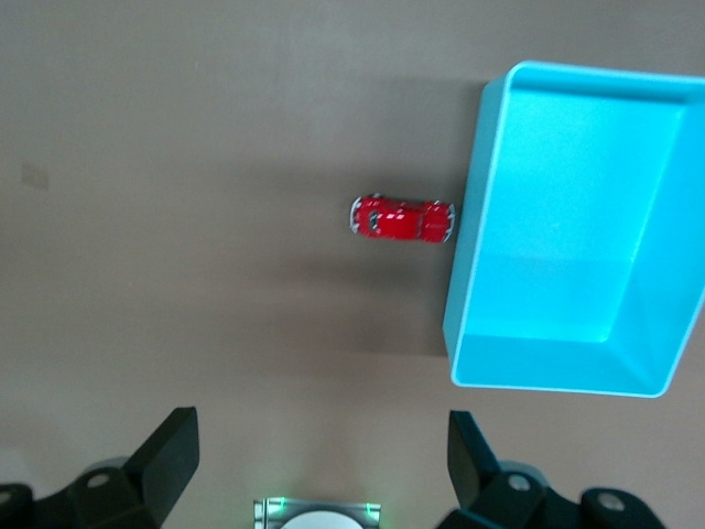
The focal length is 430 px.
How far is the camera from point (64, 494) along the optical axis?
10.4 centimetres

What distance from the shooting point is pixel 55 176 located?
18.72 inches

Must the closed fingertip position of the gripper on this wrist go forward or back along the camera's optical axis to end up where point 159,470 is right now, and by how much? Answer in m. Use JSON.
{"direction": "back", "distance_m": 0.044}

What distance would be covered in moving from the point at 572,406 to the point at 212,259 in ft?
1.711

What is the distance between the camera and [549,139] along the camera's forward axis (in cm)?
46.5

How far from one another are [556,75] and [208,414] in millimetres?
575

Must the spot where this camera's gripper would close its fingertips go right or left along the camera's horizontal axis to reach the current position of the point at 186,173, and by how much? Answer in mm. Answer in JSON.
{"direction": "left", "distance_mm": 178}

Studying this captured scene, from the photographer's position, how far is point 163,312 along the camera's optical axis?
53.4 cm

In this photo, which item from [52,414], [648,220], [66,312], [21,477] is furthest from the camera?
[21,477]

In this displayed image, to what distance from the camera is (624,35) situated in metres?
0.432

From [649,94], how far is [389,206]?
0.931 feet

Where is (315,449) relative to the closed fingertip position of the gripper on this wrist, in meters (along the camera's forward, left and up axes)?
(0.446, 0.046, -0.203)

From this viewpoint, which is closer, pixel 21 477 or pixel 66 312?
pixel 66 312

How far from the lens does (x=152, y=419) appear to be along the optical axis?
0.590 meters

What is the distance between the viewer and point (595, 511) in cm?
9.3

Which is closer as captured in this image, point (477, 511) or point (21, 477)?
point (477, 511)

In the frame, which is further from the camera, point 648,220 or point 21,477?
point 21,477

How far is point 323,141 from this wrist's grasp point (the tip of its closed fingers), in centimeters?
36.1

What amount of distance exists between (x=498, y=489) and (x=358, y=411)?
0.508 meters

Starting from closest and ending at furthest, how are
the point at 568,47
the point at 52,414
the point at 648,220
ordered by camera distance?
the point at 568,47, the point at 648,220, the point at 52,414

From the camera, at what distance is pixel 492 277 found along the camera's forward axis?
52.1 centimetres

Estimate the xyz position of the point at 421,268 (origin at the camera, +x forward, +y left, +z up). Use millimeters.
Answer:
(517, -80, -3)

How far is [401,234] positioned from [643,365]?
32.3cm

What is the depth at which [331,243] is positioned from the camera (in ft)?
1.657

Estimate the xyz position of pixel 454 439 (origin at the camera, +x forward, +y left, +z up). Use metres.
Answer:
(0.138, -0.032, -0.056)

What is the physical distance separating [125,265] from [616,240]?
0.590 meters

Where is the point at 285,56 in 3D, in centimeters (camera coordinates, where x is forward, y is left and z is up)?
(43.6, 7.1, 21.6)
